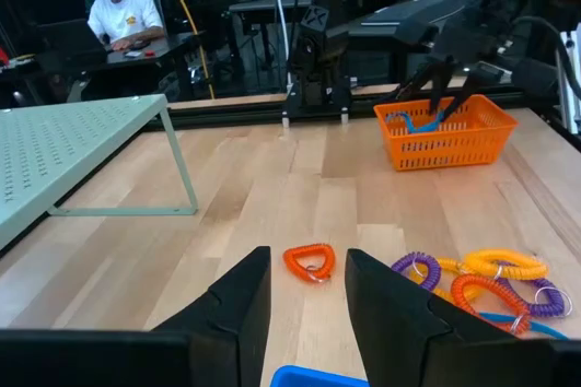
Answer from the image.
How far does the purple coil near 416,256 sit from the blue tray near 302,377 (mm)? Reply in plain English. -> distance from the blue tray near 302,377 to the purple coil near 416,256 is roughly 176 millimeters
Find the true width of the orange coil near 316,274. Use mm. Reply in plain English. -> The breadth of the orange coil near 316,274 is about 48 millimeters.
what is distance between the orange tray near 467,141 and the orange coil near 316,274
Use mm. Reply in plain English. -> The orange tray near 467,141 and the orange coil near 316,274 sit about 266 millimeters from each other.
